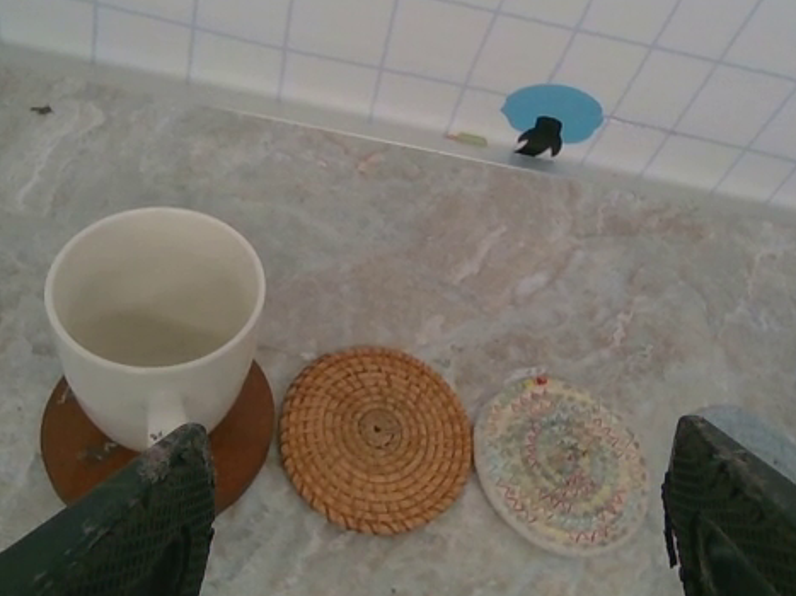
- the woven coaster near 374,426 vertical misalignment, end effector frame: down by 8 inches
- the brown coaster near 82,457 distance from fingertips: 11 inches
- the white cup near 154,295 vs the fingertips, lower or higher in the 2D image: higher
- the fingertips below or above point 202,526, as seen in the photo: above
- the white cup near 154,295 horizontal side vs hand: left
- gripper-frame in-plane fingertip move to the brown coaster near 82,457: left by 6 inches, then down by 7 inches
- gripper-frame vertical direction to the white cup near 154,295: down
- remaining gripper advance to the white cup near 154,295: 8 inches
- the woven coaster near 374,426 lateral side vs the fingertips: left
